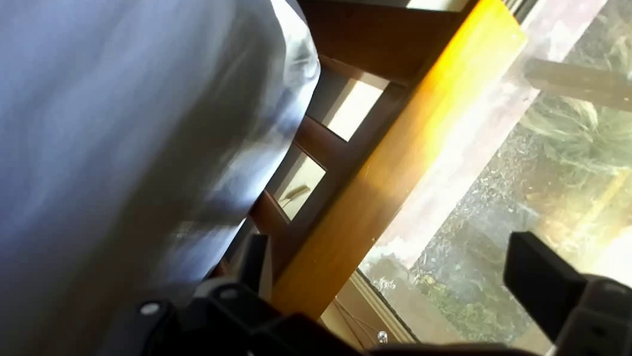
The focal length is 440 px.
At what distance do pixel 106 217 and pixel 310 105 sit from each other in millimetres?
281

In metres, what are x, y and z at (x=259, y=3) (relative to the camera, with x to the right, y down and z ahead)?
(-0.051, -0.157, 0.402)

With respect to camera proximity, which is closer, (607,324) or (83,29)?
(607,324)

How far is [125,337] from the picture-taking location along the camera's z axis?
0.096 metres

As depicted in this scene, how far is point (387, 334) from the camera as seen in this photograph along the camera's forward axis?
0.469 m

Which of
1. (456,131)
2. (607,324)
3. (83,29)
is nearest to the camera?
(607,324)

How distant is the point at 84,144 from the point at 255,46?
0.167m

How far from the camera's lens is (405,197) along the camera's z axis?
383 millimetres

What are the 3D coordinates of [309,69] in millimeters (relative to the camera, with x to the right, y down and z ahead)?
(-7, -108, 444)

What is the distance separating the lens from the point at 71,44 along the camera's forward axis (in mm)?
319

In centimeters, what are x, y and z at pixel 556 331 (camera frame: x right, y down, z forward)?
(7.2, 4.6, 13.2)

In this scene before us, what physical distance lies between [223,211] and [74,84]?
18.0 centimetres

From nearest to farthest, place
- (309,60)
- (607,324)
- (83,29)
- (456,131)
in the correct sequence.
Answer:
1. (607,324)
2. (83,29)
3. (456,131)
4. (309,60)

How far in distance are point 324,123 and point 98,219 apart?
27.0cm

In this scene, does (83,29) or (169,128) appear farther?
(169,128)

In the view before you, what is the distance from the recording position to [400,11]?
43.5cm

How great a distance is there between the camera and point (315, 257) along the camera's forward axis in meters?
0.370

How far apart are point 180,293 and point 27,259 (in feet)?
0.514

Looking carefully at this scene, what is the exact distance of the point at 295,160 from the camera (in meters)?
0.506

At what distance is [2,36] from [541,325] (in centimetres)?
35.1

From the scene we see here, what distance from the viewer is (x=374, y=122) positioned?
0.368m

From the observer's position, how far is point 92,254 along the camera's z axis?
0.387m

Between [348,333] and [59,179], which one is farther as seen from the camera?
[348,333]
